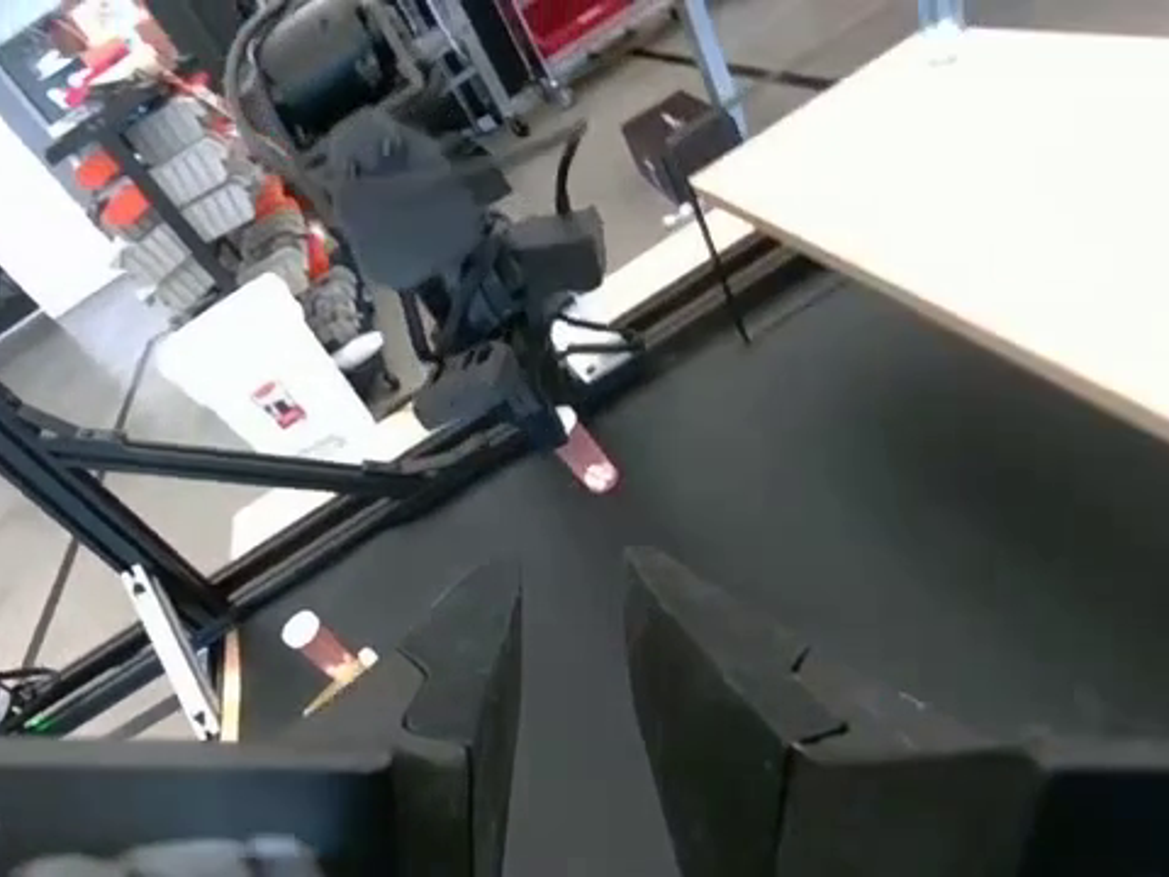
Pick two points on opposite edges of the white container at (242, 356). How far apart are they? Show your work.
Actual span: about 38.2 cm
Edge pixels: (227, 421), (327, 355)
Span in pixels = sqrt((327 - 227)^2 + (421 - 355)^2) = 120 px
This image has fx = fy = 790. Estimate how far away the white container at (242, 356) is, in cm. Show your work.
Distance from the camera = focal length * actual span / span in pixels = 790 * 38.2 / 120 = 251.5 cm
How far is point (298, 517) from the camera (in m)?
0.757
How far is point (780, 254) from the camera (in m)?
0.663
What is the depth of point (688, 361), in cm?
65.3
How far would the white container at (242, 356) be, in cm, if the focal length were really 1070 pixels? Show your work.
Distance from the camera = focal length * actual span / span in pixels = 1070 * 38.2 / 120 = 340.6 cm
